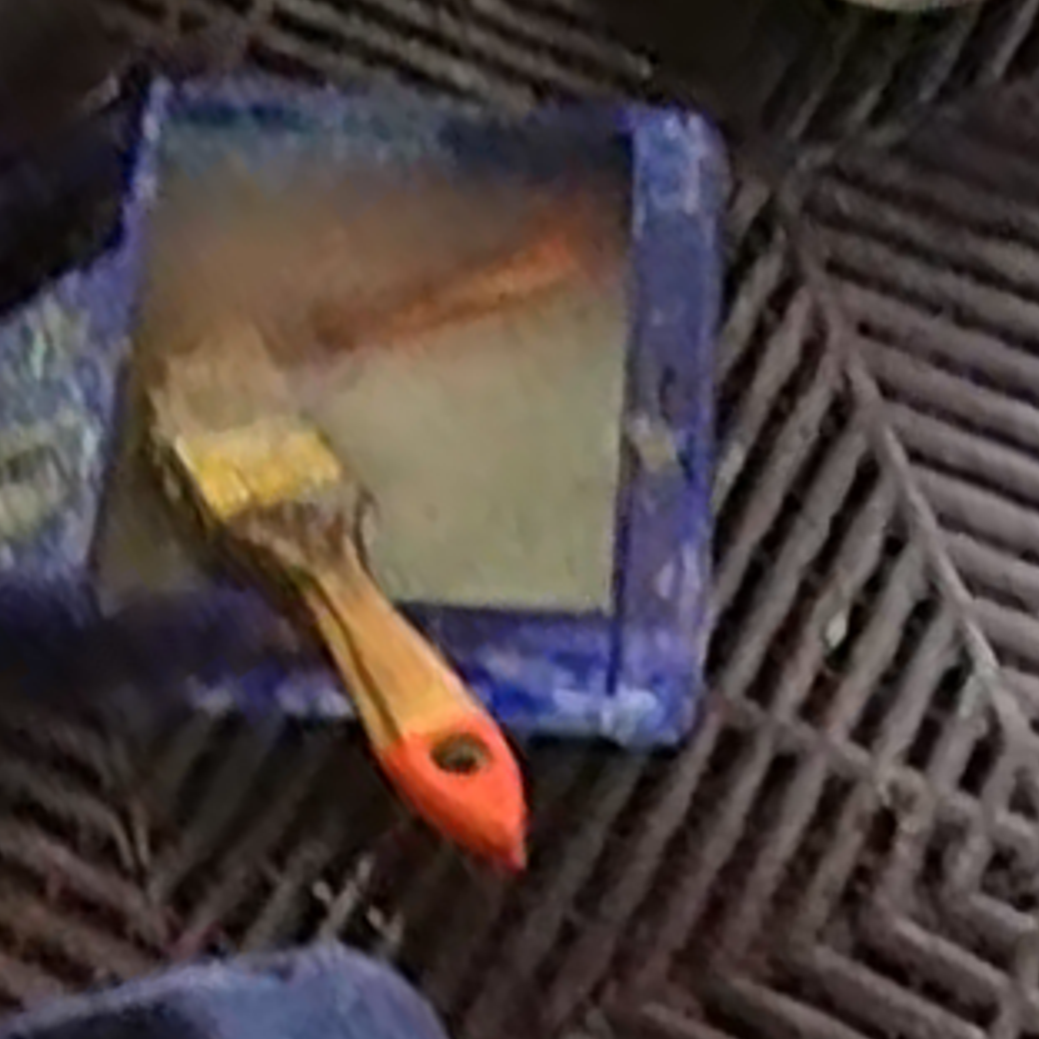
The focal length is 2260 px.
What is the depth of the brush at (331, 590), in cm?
46.7
